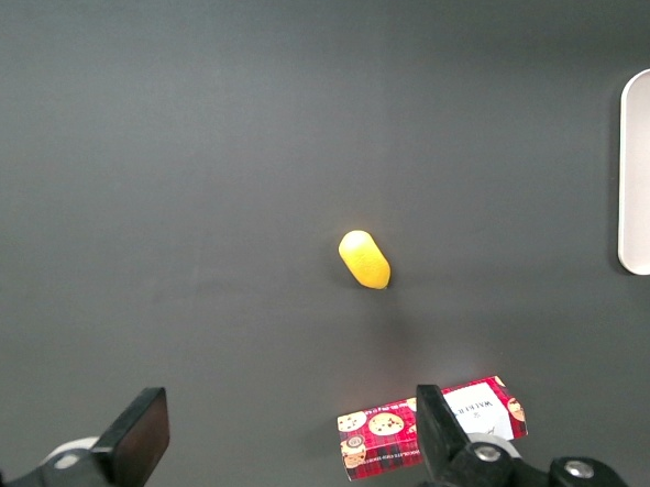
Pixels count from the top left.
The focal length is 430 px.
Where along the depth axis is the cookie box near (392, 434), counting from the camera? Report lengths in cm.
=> From the lens, the cookie box near (392, 434) is about 54.8 centimeters away.
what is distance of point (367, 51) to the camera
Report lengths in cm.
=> Point (367, 51) has a depth from the camera of 53.7 centimeters.
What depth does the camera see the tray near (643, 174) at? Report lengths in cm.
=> Seen from the camera, the tray near (643, 174) lies at a depth of 57.2 centimeters.
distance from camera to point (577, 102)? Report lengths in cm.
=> Seen from the camera, point (577, 102) lies at a depth of 55.7 centimeters.
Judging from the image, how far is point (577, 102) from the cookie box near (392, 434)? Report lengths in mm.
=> Point (577, 102) and the cookie box near (392, 434) sit about 494 millimeters from each other.
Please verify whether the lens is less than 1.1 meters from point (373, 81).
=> yes
